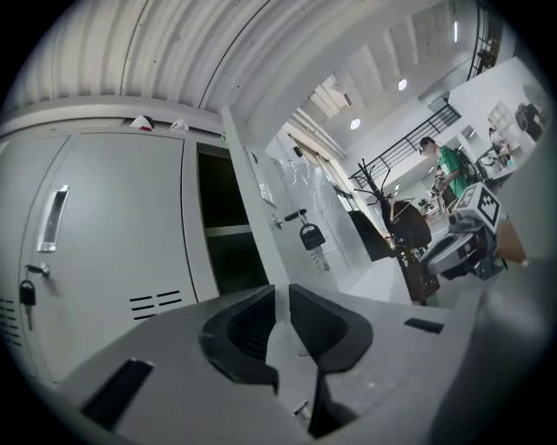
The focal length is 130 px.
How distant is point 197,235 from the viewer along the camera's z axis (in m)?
0.184

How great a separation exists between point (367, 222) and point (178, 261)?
127.9 cm

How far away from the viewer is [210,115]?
0.941 meters

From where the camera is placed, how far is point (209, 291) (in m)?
0.157

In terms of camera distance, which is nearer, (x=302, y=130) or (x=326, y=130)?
(x=302, y=130)

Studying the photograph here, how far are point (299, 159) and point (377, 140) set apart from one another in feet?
16.987

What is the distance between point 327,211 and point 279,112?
1048mm

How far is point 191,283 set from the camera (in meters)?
0.148

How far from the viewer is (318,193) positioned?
656 mm

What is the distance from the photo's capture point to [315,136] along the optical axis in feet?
14.061

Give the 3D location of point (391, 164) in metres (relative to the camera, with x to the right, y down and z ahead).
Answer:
(4.754, -2.380, 4.400)

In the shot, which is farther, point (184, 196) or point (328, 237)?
point (328, 237)

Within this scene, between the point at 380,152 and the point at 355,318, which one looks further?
the point at 380,152

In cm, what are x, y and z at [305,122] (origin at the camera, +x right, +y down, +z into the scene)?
(83.4, -319.9, 366.2)

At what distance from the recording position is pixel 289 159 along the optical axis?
1795 millimetres

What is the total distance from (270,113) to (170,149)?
1.131m

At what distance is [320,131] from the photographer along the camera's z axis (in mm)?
4201
